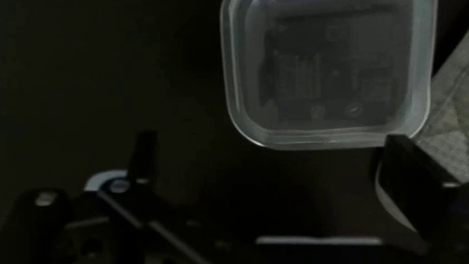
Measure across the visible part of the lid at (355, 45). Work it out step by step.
Actual span ≈ 9.3 cm
Opposite edges: (223, 52), (433, 42)
Span in pixels = sqrt((433 - 223)^2 + (52 - 42)^2) = 210 px
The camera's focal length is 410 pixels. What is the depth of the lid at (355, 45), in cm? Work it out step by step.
Distance from the camera = focal length * actual span / span in pixels = 410 * 9.3 / 210 = 18.2 cm
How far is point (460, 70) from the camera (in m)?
0.185
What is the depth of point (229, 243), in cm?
8.7
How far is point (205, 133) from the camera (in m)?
0.217
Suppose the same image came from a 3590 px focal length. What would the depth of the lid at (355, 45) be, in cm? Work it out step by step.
Distance from the camera = focal length * actual span / span in pixels = 3590 * 9.3 / 210 = 159.0 cm
